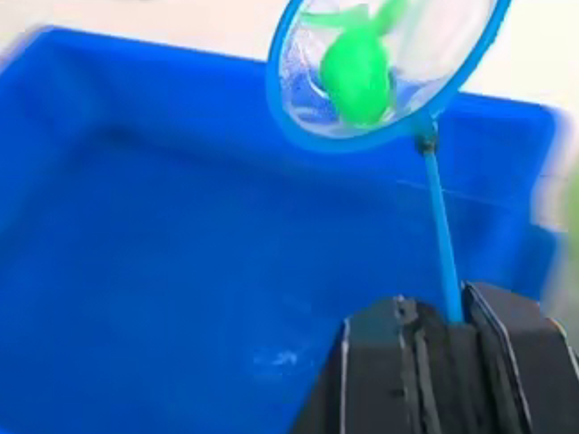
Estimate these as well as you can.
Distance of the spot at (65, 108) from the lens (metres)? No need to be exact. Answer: ~0.42 metres
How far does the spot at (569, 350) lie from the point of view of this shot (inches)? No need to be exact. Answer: ~3 inches
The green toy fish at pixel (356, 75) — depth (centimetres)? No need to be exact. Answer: ~19 centimetres
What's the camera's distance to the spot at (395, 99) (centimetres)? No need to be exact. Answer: ~19 centimetres
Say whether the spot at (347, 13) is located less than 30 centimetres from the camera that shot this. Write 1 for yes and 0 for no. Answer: 1
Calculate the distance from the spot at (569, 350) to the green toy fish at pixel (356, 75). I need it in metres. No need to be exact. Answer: ~0.13 metres
